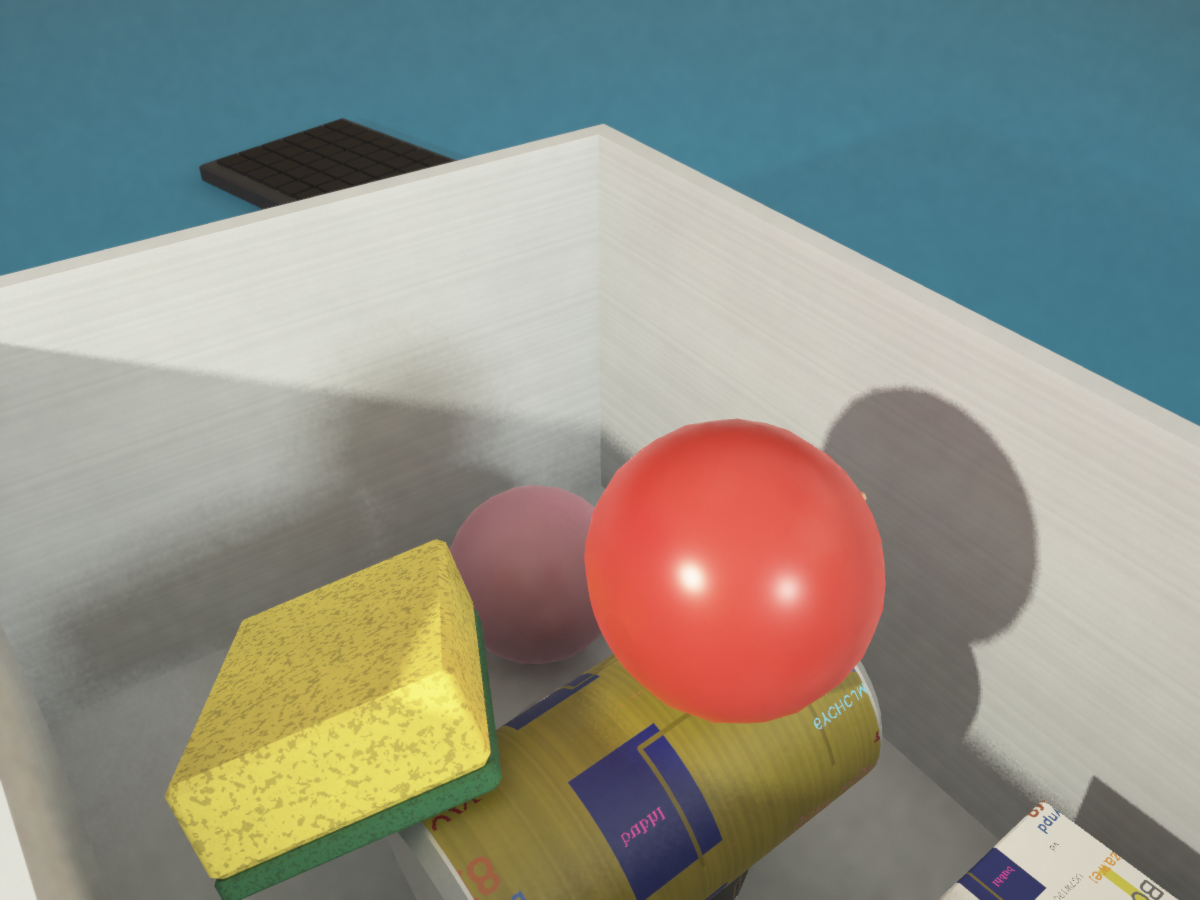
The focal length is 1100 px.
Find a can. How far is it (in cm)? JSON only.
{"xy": [639, 795], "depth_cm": 26.0}
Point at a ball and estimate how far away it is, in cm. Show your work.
Position in the image: (529, 573)
Endpoints: (520, 487), (530, 663)
Size in pixels = √((530 − 520)² + (663 − 487)²) = 176 px
Real size ≈ 6.4 cm
Distance = focal length × real size / size in pixels = 1100 × 6.4 / 176 = 40.0 cm
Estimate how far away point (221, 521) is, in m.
0.400
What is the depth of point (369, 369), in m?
0.404
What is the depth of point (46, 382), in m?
0.338
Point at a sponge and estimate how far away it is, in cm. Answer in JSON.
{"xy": [339, 724], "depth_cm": 24.5}
